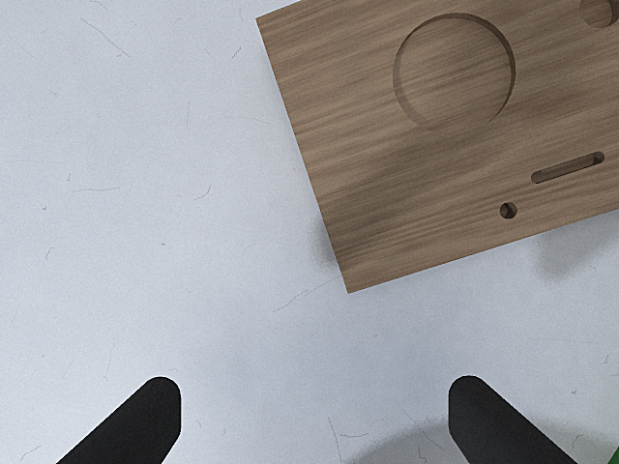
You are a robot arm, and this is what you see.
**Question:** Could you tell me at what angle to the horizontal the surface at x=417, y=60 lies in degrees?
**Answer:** Roughly 0°.

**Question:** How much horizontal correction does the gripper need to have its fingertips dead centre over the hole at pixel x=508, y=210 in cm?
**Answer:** Roughly 10 centimeters.

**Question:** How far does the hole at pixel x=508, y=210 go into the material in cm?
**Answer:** Roughly 1 centimeter.

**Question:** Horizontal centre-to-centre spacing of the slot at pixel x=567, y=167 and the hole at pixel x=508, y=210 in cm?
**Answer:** Roughly 3 centimeters.

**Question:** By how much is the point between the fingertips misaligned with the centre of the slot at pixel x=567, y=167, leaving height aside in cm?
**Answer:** Roughly 13 centimeters.

